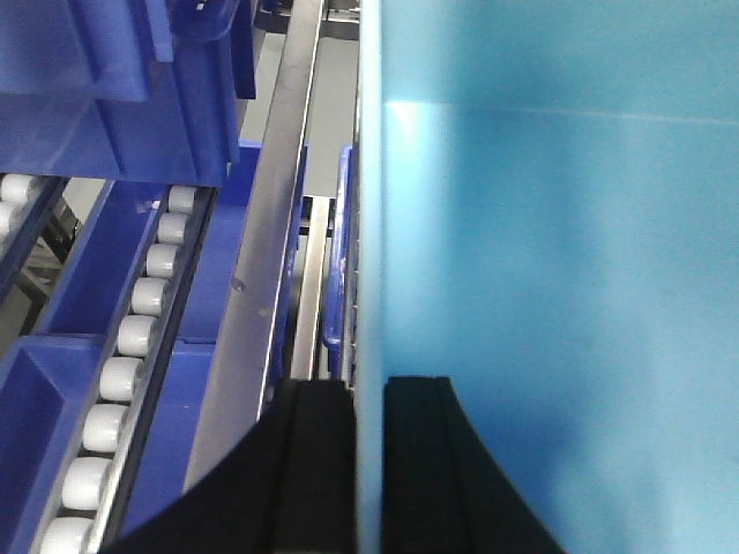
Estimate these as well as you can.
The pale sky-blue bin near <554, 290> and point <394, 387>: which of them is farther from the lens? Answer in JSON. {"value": "pale sky-blue bin near <554, 290>"}
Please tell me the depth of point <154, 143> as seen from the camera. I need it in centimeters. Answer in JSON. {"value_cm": 48.9}
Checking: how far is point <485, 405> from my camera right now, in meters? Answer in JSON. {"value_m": 0.205}
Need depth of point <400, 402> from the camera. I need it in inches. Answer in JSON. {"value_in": 4.0}
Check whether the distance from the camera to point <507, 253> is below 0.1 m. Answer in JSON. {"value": false}
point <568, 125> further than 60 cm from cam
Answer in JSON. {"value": false}
